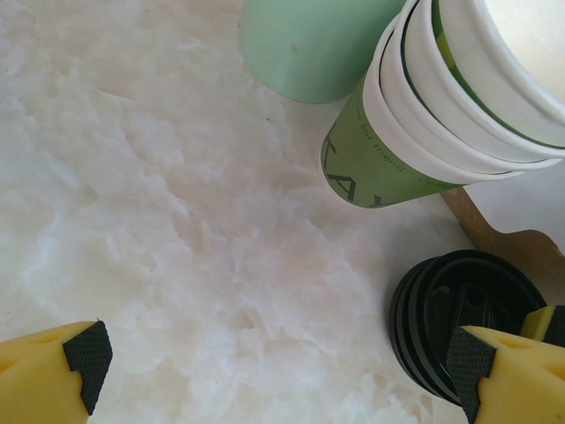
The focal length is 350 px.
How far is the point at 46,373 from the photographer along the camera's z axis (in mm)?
71

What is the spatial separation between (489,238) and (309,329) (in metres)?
0.144

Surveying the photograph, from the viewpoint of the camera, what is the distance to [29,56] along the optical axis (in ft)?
0.712

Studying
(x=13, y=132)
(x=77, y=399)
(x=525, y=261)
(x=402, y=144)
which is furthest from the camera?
(x=525, y=261)

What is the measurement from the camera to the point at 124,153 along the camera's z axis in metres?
0.218

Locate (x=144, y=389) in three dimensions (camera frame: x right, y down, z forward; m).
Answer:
(-0.074, 0.097, 0.192)

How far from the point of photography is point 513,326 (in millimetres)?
219

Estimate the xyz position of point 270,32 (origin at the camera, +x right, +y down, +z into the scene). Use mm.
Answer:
(-4, -111, 210)

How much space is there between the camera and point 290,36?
0.663ft

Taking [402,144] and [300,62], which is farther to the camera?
[300,62]

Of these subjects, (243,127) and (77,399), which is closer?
(77,399)

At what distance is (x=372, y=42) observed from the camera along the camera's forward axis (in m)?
0.201

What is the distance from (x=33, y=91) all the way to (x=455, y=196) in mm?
291

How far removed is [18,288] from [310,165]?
0.190 m

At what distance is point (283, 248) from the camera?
228 millimetres

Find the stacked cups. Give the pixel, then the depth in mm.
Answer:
[380, 167], 170 mm

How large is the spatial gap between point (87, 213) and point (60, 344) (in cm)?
14.7

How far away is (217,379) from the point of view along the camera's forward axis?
0.664 ft
